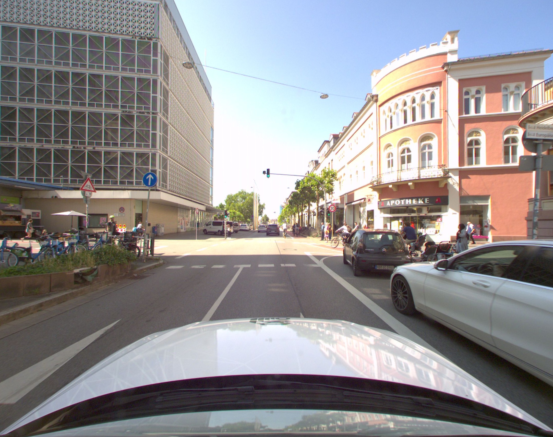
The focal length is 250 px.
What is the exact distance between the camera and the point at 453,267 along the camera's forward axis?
3.46 meters

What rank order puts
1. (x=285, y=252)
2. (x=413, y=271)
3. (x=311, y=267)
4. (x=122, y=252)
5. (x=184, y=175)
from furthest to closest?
(x=184, y=175) → (x=285, y=252) → (x=311, y=267) → (x=122, y=252) → (x=413, y=271)

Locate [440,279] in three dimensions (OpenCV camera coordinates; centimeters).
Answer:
(228, 83, 353)

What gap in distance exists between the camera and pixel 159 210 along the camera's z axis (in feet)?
98.2

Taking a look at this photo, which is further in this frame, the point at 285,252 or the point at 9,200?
the point at 9,200

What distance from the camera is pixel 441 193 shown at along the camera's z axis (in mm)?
20133

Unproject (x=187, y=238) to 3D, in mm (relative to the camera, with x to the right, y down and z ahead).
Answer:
(-9471, 2133, 25915)

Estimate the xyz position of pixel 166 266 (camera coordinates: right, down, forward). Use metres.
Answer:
(-4.16, 1.81, 9.15)

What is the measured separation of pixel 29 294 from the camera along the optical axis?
484cm

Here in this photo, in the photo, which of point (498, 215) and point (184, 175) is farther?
point (184, 175)

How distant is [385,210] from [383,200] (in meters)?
1.24

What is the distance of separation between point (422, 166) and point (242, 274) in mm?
19708

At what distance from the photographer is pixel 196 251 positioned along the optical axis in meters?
13.8

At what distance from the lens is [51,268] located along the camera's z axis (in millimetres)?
5645

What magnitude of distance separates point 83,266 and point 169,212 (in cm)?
2840

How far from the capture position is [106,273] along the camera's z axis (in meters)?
6.37

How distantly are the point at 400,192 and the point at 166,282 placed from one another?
20721 millimetres

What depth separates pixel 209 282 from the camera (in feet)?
22.2

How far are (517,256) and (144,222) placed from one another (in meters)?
29.3

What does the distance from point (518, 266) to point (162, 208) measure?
3269cm

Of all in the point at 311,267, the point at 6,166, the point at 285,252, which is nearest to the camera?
the point at 311,267

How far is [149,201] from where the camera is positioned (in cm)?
2730
